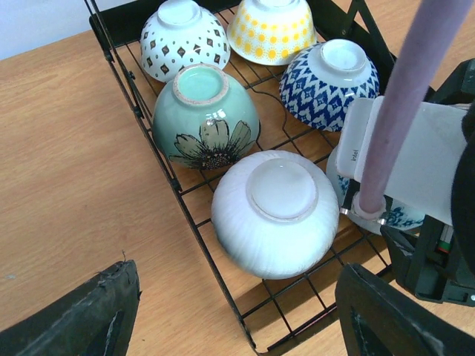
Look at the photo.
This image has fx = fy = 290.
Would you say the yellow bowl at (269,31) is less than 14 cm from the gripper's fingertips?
nope
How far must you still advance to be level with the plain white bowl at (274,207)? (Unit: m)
It's 0.12 m.
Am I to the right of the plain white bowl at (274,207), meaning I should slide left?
nope
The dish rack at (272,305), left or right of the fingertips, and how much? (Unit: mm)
I'd say 32 mm right.
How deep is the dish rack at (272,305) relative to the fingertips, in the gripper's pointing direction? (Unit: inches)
5 in more.
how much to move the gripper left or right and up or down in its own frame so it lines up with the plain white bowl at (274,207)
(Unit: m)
Move the gripper 0.03 m right and 0.04 m down.
